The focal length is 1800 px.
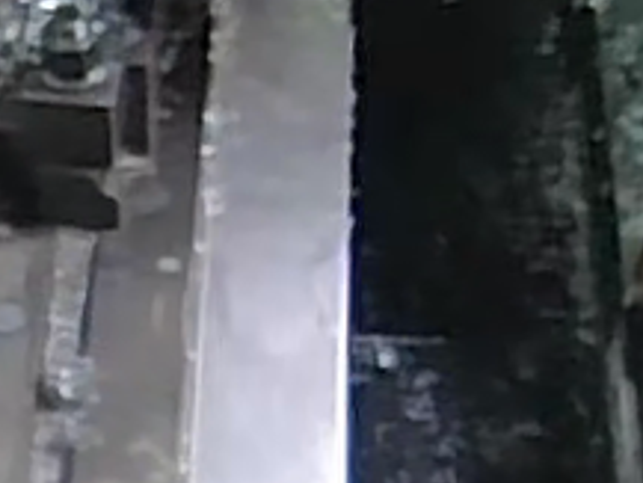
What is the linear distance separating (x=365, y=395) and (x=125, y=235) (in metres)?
0.46

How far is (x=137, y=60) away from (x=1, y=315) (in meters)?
0.13

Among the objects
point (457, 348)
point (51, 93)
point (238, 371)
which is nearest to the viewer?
point (51, 93)

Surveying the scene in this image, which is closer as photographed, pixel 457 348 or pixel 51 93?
pixel 51 93

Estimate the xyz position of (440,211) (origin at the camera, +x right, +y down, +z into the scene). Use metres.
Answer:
(0.086, -0.021, 1.343)

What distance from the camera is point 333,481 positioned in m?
0.85

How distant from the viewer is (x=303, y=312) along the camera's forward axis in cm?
89.6

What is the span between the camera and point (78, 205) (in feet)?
2.77

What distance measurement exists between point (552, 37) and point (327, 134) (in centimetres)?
43.9

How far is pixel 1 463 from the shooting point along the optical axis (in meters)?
0.76

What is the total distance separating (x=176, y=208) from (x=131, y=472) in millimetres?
140

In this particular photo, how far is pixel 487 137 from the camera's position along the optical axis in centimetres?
136.3

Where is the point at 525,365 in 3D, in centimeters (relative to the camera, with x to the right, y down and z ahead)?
(14.4, 8.9, 130.4)

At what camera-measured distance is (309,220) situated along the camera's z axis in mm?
937

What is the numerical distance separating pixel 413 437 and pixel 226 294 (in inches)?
15.32

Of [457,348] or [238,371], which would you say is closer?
[238,371]

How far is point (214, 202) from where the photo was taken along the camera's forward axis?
0.93 m

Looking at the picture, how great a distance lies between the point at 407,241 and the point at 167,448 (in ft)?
1.89

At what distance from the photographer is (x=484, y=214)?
1351mm

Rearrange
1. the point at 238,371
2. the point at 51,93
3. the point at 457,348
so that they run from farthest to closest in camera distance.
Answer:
the point at 457,348 → the point at 238,371 → the point at 51,93

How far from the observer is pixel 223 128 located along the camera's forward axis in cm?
96.0

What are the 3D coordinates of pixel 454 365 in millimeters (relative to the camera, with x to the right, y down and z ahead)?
(94, 89, 1293)
